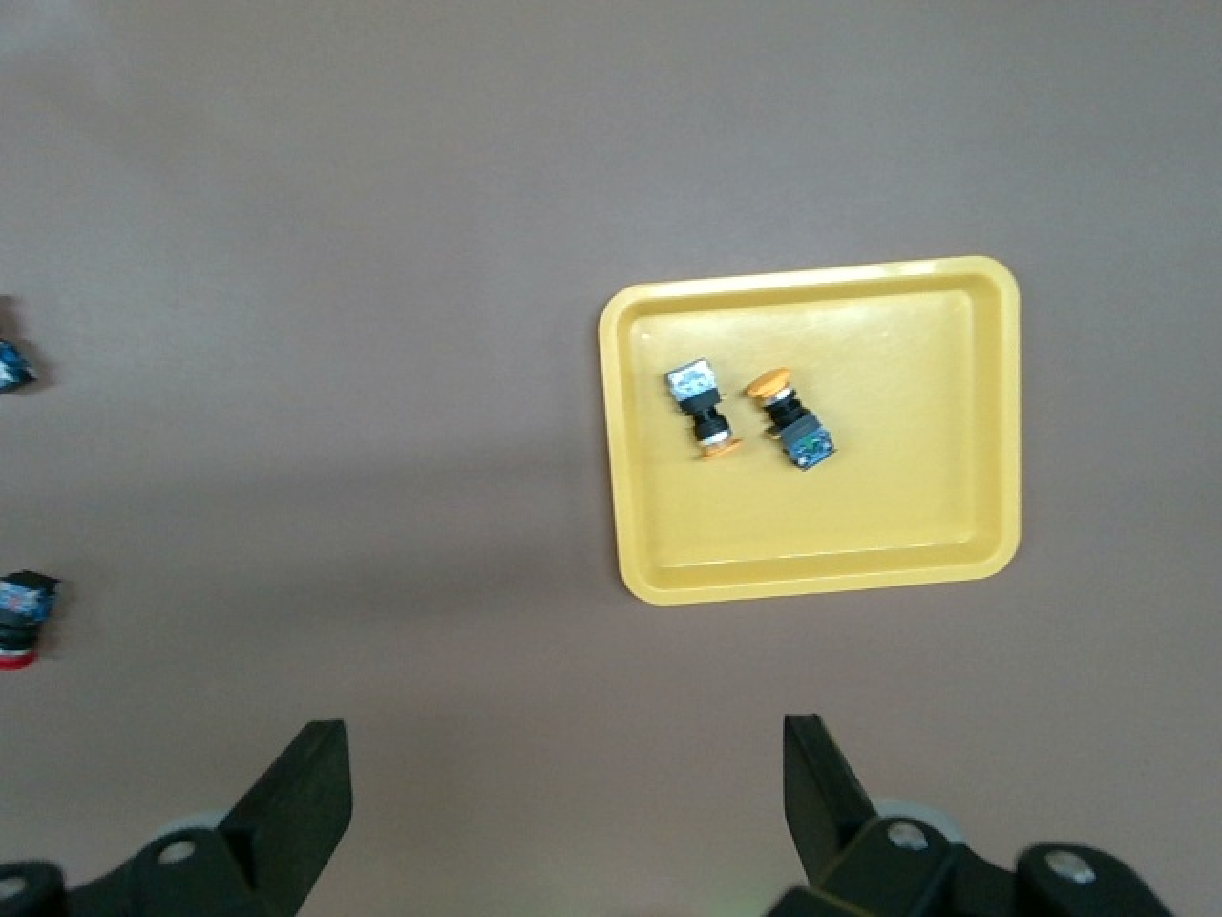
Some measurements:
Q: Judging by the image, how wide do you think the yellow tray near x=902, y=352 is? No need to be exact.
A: 34 cm.
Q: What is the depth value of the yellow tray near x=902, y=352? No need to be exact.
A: 61 cm.
